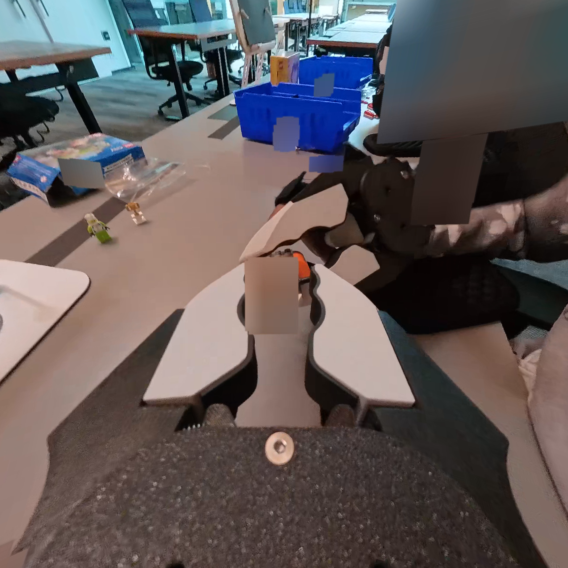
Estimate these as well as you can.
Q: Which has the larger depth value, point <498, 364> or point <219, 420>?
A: Point <498, 364>, by depth.
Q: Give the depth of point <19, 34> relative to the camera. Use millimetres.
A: Estimated at 3205 mm.
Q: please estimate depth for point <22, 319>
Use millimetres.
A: Roughly 264 mm from the viewpoint.
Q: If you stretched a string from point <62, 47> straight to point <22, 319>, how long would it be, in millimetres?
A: About 2145 mm apart.
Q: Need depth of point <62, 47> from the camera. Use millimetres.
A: It's 1436 mm away.
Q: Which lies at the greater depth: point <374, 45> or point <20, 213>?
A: Point <374, 45> is further away.
